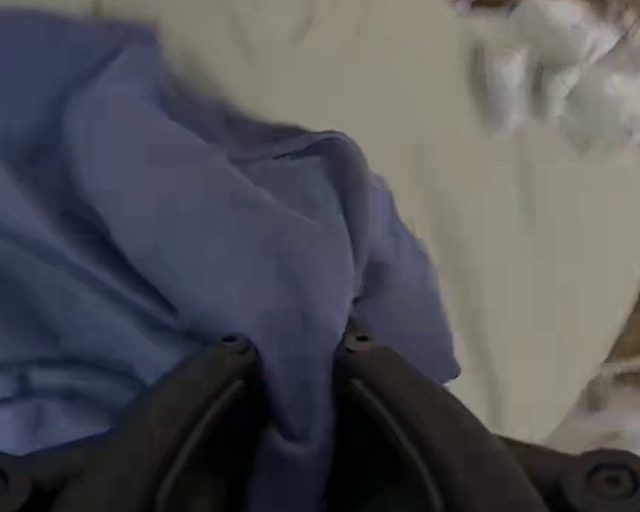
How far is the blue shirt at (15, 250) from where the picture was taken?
about 16.0 centimetres
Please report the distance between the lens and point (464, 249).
about 29.4 centimetres
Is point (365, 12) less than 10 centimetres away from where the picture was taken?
nope
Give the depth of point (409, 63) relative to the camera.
about 34.3 centimetres
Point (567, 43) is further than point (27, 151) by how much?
about 29.1 centimetres
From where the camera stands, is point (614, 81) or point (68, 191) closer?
point (68, 191)
